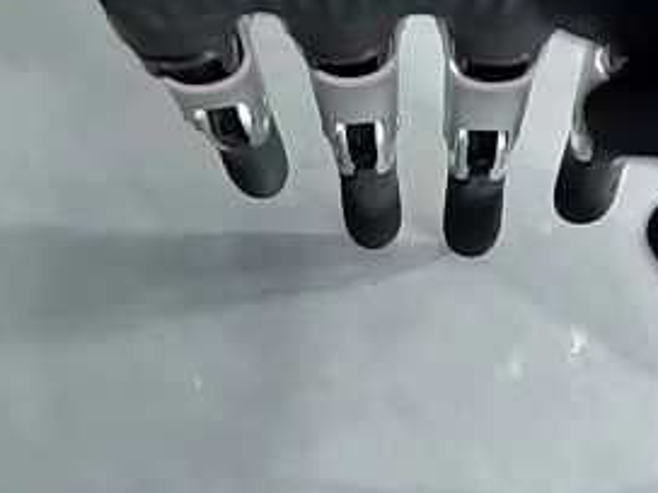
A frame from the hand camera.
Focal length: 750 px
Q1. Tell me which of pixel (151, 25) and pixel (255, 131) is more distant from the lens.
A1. pixel (255, 131)

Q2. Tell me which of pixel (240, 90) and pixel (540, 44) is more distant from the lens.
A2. pixel (240, 90)

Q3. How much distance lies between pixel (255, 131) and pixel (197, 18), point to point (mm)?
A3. 57 mm

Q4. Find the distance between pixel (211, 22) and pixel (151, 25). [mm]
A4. 8 mm

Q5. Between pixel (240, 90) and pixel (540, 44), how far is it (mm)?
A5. 53 mm

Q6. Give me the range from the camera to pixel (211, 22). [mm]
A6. 100 mm

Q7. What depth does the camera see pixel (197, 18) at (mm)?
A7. 97 mm

